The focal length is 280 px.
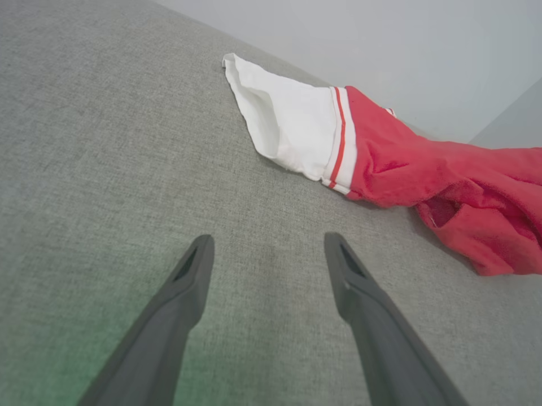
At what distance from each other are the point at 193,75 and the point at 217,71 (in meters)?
0.025

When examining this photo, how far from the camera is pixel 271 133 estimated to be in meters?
0.191

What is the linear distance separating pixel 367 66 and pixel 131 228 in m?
0.578

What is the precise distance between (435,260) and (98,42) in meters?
0.292

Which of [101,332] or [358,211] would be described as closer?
[101,332]

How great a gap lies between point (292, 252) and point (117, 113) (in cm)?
13.0

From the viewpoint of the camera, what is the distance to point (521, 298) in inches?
8.57

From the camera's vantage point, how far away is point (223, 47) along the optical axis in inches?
11.07

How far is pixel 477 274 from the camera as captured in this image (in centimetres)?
20.8

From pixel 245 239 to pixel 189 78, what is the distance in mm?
142

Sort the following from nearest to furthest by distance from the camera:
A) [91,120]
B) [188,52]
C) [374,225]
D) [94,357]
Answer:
[94,357]
[91,120]
[374,225]
[188,52]

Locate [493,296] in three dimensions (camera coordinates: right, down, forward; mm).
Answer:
(172, 72, 202)

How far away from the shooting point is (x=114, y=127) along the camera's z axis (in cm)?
15.6

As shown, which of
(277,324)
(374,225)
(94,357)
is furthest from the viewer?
(374,225)

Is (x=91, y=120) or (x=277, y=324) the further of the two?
(x=91, y=120)

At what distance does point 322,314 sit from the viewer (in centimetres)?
13.8

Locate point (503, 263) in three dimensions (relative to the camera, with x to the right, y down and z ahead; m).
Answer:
(0.179, 0.047, 0.204)

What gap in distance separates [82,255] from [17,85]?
0.367 ft

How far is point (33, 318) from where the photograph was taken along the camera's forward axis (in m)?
0.094

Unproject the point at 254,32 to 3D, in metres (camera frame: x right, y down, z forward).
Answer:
(-0.030, -0.317, 0.520)

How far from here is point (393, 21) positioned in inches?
19.70

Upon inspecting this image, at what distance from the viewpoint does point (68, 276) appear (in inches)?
4.14

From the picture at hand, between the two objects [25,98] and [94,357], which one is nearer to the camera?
[94,357]
